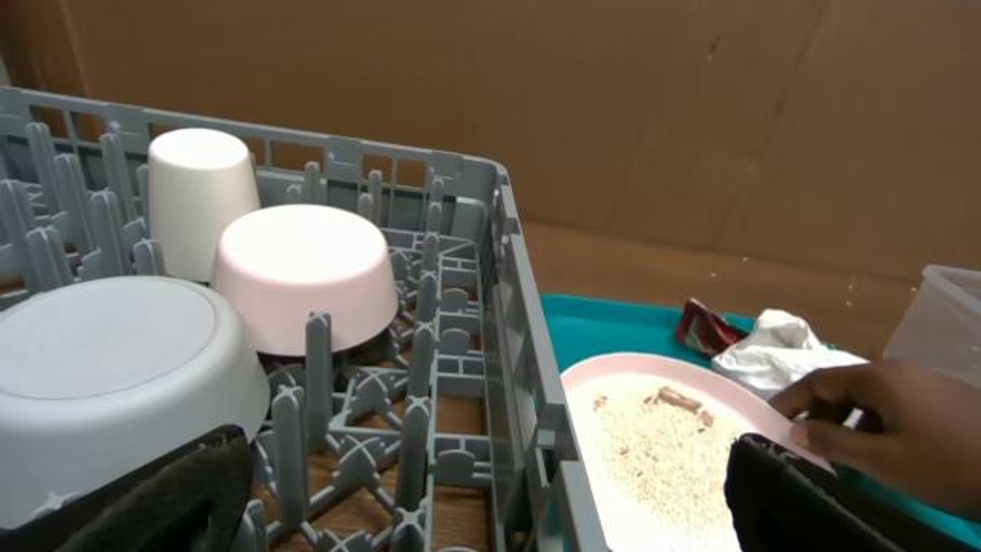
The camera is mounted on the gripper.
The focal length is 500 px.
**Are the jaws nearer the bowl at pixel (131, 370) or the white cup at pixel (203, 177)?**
the bowl

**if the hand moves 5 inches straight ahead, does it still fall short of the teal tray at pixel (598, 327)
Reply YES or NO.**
YES

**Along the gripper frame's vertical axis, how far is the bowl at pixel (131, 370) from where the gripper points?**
down 1.9 inches

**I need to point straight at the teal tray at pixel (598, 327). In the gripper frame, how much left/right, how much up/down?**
right 3.7 inches, then down 6.4 inches

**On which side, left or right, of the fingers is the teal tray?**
right

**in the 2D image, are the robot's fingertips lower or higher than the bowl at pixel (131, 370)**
lower

